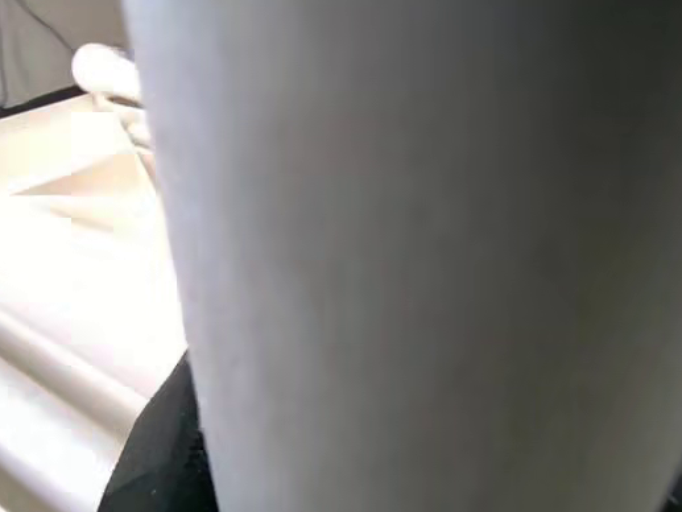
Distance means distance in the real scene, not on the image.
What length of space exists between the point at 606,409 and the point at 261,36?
47 millimetres

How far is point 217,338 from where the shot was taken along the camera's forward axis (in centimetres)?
5.8

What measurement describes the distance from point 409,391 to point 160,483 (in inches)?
1.30

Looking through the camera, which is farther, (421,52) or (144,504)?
(144,504)

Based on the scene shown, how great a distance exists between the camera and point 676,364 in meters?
0.055

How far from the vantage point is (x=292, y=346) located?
52 mm

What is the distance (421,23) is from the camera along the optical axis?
39 mm

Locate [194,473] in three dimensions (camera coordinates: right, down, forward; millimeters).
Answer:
(-17, 26, 65)

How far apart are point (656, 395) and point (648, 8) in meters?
0.037

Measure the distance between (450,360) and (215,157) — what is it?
0.028 meters

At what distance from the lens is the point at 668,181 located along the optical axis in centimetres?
4.4

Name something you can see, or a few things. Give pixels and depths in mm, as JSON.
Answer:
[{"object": "leg", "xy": [430, 239], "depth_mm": 45}]

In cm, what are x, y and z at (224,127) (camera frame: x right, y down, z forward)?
(-1.0, -1.1, 4.7)

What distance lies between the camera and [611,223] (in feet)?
0.145

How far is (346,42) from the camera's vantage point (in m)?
0.040

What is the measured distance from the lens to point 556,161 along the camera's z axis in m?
0.042
